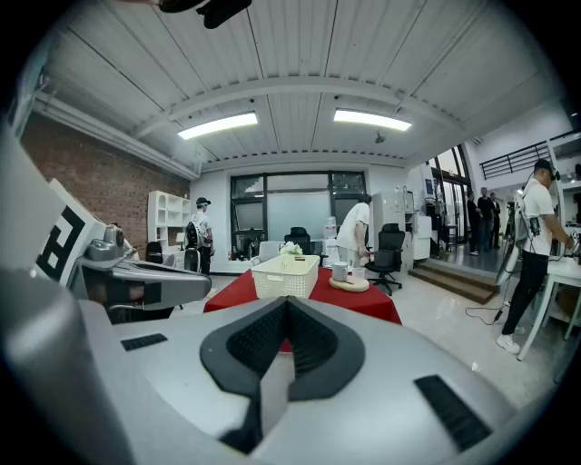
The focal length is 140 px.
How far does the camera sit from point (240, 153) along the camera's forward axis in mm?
2837

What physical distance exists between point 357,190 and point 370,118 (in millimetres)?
2069

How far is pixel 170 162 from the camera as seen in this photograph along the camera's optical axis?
6.587 feet

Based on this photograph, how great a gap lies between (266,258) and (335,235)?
1525 millimetres

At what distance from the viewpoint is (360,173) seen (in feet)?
10.65

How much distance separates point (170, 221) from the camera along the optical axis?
7.538ft

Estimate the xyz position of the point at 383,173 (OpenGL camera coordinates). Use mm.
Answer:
(2326, 1433, -2914)

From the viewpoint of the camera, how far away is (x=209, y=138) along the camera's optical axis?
209.6cm

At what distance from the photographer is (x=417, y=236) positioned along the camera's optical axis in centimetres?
240.0

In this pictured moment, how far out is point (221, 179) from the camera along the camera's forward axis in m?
3.08

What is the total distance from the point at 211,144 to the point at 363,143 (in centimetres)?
317.4

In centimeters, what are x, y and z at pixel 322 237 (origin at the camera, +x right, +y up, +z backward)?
(79.6, -18.4, -336.1)

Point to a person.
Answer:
(353, 231)

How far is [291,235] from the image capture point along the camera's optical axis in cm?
234.5

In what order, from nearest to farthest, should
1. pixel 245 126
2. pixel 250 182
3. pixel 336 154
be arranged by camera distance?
pixel 245 126, pixel 336 154, pixel 250 182

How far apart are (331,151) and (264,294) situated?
330.1 cm

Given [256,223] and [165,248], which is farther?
[256,223]

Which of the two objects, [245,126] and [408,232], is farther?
[408,232]
